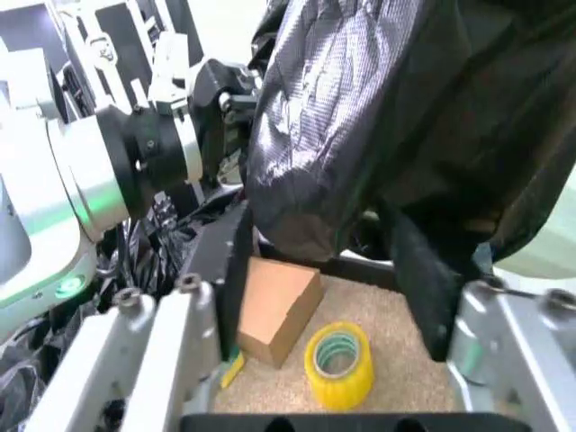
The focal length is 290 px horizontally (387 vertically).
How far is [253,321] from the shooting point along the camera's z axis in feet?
2.10

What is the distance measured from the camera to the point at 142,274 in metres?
0.72

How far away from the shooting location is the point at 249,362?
0.64 metres

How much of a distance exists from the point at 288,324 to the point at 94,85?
2.863 feet

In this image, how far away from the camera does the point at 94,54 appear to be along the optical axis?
0.94 metres

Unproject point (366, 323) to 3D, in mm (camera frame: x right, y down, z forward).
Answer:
(174, 166, 612)

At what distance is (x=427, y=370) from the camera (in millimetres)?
495

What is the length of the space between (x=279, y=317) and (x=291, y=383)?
104 millimetres

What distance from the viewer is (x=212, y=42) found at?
0.72 meters

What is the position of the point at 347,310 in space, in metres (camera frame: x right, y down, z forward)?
(0.144, 0.155, 0.658)

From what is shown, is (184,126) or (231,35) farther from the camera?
(231,35)

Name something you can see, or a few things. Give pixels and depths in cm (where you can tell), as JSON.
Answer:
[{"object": "brown cardboard box", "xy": [277, 307], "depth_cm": 65.0}, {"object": "yellow tape roll", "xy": [341, 363]}]

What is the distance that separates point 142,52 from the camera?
3.359 feet

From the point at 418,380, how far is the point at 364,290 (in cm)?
21.5

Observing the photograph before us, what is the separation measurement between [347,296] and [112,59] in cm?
94.7

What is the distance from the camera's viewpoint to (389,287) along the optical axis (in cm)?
64.9

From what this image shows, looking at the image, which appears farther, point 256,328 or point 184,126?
point 256,328
